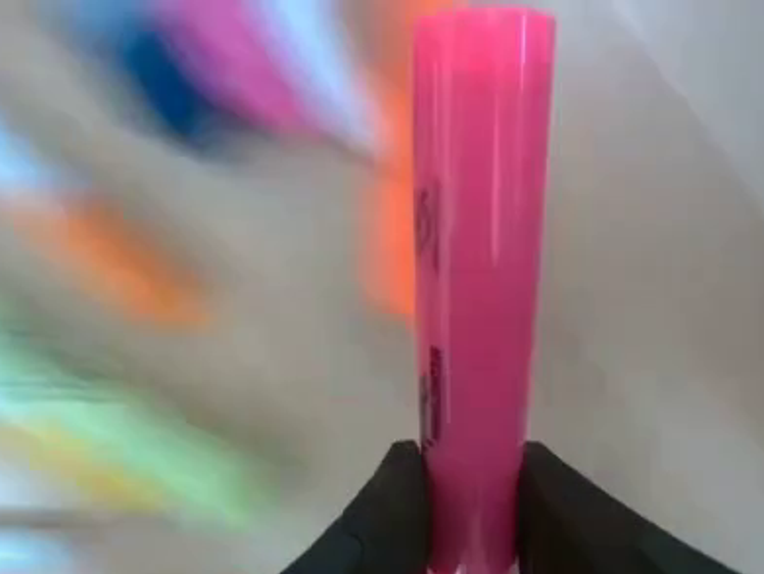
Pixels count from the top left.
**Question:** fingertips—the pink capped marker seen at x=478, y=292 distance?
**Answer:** 4.0 centimetres

